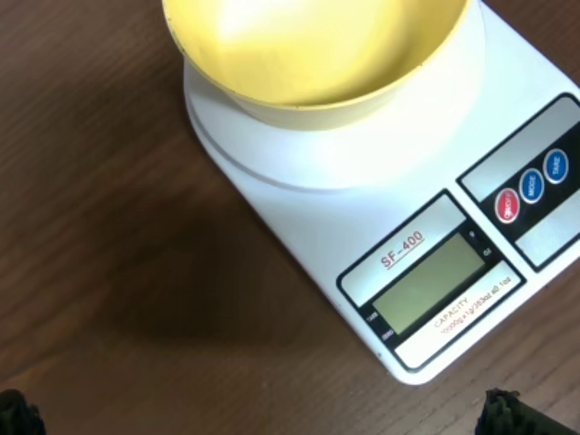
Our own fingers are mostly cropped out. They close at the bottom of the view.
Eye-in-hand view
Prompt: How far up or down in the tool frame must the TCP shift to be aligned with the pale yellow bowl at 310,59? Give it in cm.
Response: 6 centimeters up.

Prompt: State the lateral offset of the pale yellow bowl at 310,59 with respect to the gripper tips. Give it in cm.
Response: 2 centimeters to the right.

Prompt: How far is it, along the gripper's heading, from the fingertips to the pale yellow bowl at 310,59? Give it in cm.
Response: 16 centimeters.

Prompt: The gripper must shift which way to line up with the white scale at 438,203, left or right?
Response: Right.

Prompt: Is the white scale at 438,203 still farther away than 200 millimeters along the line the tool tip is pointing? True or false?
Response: False.

